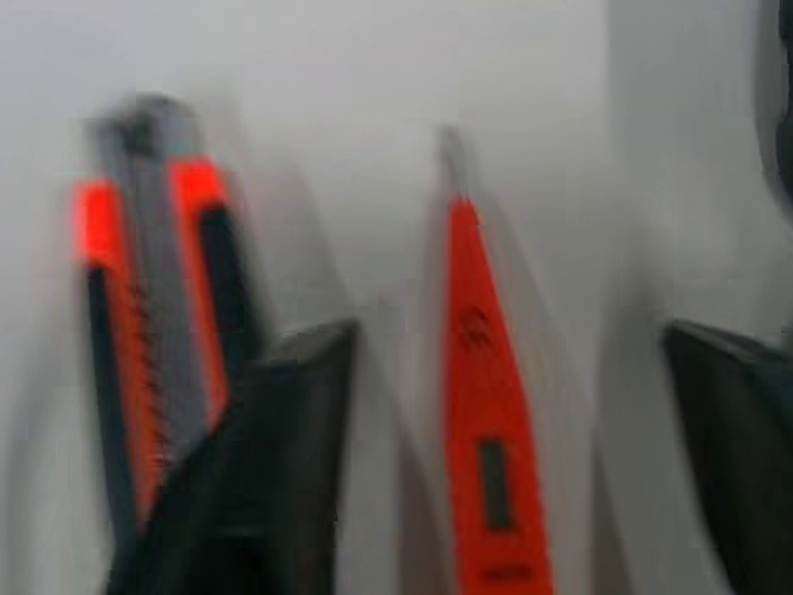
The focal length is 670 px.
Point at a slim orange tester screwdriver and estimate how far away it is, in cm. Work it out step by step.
Position in the image: (486, 458)
Opposite edges: (446, 415), (526, 406)
Apparent size = √((526 - 446)² + (415 - 406)²) = 81 px
Actual size ≈ 1.4 cm
Depth = focal length × actual size / apparent size = 670 × 1.4 / 81 = 11.6 cm
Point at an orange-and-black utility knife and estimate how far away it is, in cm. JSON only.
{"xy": [141, 325], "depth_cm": 11.6}
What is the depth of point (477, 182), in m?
0.134
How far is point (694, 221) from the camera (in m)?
0.134
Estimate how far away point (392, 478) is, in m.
0.120
